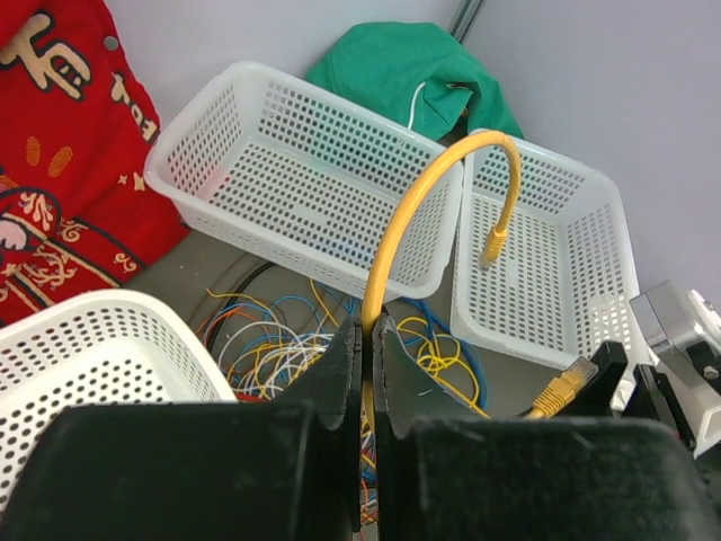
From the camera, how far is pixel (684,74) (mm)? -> 595 millimeters
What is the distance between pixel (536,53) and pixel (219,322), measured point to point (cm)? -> 67.3 centimeters
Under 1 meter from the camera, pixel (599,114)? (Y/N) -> Y
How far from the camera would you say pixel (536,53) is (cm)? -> 74.4 centimeters
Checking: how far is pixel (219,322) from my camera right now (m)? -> 0.514 meters
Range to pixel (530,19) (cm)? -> 73.0 centimeters
